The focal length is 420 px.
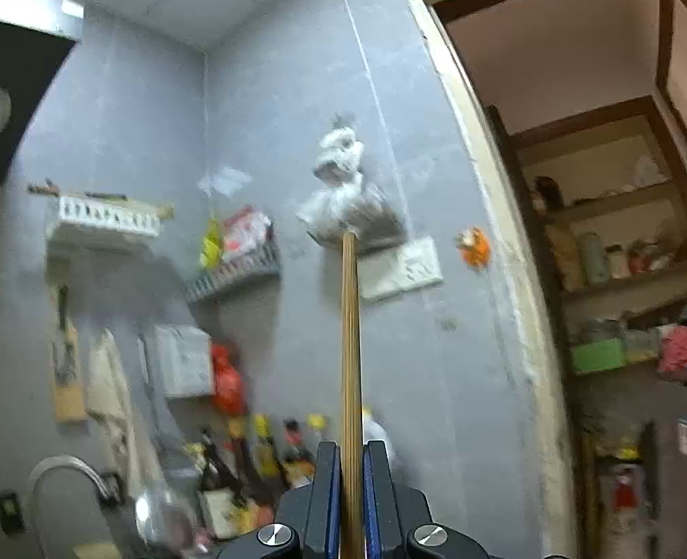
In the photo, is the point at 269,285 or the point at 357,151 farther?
the point at 269,285

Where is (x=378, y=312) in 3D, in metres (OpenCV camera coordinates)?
(0.070, 0.066, 0.846)

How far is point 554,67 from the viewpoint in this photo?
1794 millimetres

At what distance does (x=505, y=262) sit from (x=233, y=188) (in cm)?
78.0

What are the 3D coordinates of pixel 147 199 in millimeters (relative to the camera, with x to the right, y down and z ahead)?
(-521, -230, 1021)

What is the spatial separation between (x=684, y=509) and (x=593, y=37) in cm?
206.8

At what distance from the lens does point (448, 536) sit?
7.1cm

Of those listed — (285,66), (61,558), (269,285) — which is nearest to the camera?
(61,558)

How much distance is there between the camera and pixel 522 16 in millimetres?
1485

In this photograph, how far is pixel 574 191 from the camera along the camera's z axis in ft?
6.017

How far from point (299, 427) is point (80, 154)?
2.892ft

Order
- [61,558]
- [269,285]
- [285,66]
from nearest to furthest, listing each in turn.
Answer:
[61,558]
[269,285]
[285,66]

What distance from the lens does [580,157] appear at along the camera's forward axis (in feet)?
6.014

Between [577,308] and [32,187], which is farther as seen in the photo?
[577,308]

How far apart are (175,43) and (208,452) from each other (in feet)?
4.503

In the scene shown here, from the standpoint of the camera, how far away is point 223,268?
37.70 inches

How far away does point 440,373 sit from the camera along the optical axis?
29.71 inches

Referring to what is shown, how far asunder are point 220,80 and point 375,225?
912mm

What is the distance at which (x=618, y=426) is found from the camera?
1.537 meters

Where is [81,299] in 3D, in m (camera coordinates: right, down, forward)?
(-0.577, 0.024, 0.791)

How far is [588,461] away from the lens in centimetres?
135.8

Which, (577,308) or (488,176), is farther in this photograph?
(577,308)

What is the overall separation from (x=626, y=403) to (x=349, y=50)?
1.804 m
